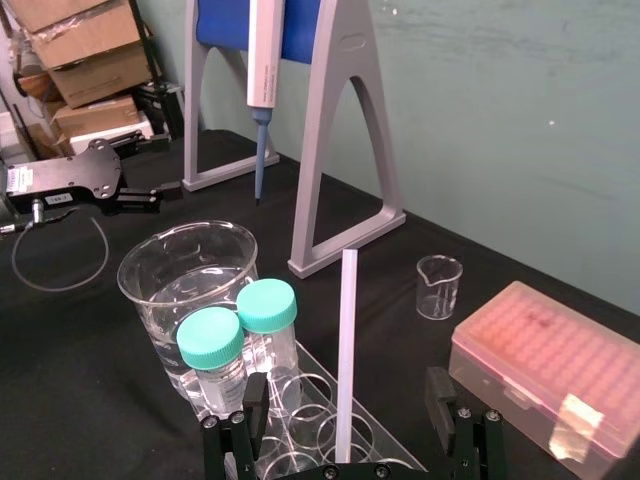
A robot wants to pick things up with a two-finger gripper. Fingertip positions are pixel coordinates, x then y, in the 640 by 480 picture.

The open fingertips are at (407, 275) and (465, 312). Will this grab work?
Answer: Yes

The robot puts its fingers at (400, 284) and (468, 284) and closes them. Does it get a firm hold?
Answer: Yes

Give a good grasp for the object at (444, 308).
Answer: [[403, 287], [469, 298]]

